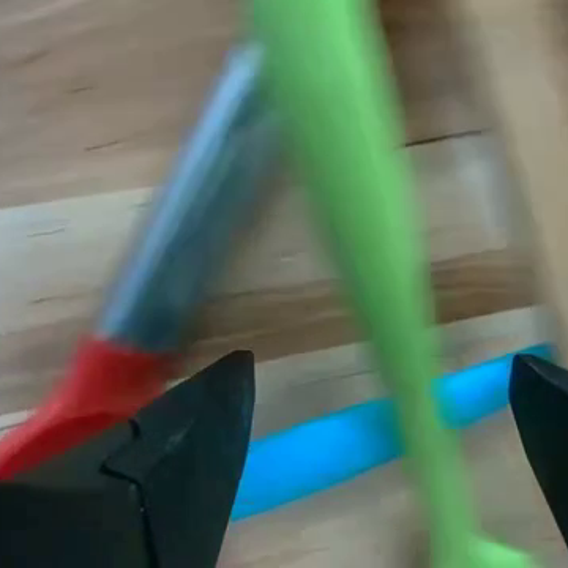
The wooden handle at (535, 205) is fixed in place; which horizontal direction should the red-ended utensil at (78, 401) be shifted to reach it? right
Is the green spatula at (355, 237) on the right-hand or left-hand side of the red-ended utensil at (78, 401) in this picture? right
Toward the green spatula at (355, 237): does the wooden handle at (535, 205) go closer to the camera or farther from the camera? closer
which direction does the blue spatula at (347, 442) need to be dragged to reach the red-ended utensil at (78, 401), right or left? left
